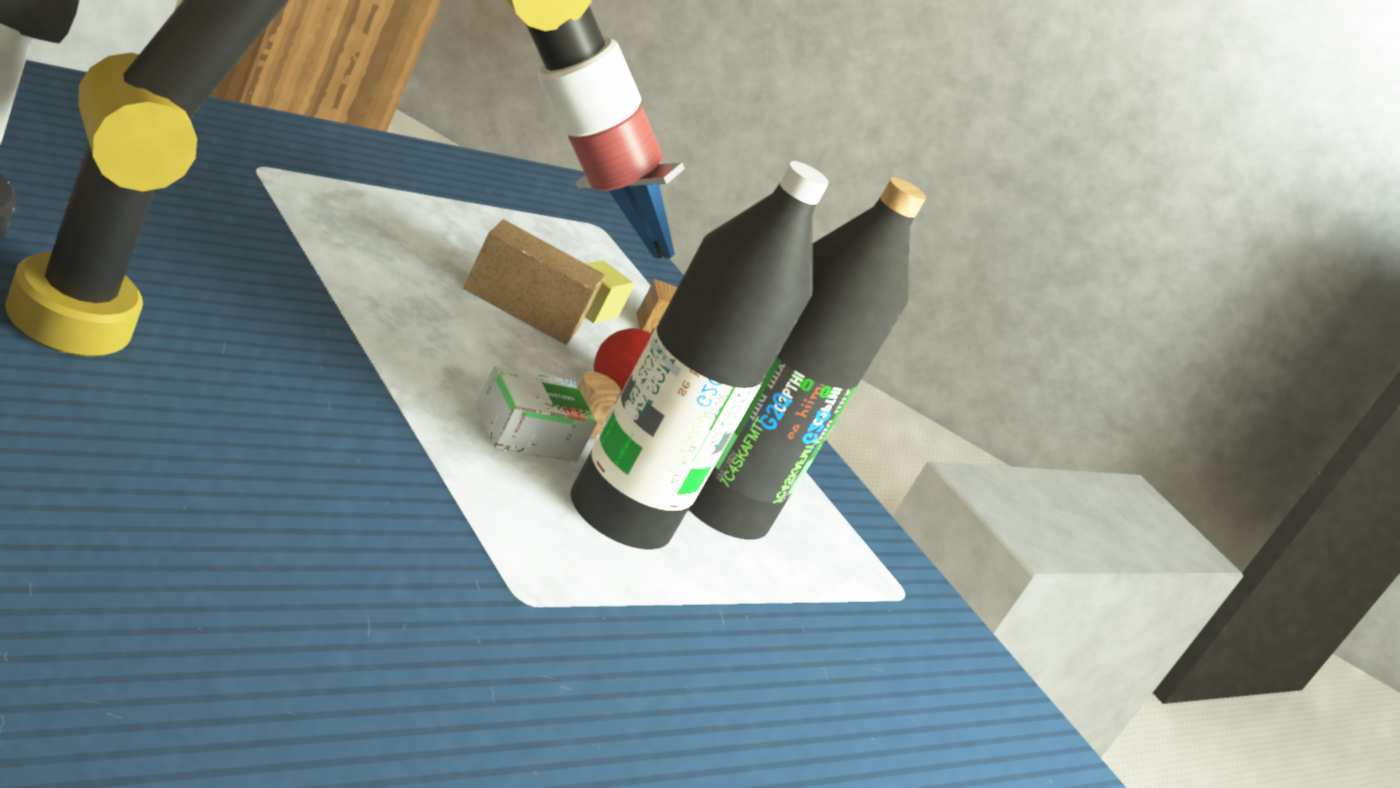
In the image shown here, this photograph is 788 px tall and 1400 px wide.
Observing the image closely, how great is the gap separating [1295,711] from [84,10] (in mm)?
3007

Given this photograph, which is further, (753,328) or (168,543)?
(753,328)

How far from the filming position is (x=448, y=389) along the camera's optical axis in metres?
1.294

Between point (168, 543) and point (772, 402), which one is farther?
point (772, 402)

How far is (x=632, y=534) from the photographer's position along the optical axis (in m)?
1.218

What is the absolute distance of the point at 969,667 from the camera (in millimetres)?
1311

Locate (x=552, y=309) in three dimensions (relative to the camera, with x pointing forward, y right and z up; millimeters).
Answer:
(1443, -132, 75)

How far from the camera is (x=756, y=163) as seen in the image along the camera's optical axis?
4007mm

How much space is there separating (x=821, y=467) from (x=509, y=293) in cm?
32.6

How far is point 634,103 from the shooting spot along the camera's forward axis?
123.7cm

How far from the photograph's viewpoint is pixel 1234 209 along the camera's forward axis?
3.756 meters

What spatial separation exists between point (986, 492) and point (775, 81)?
5.614 feet

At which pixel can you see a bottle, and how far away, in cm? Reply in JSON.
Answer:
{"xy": [815, 366], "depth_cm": 123.4}

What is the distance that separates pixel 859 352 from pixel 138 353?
52.6cm

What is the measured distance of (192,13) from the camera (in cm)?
102.1

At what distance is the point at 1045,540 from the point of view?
245.2cm

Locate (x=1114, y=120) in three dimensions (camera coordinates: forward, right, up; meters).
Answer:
(3.755, 0.962, 0.635)

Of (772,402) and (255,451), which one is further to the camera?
(772,402)
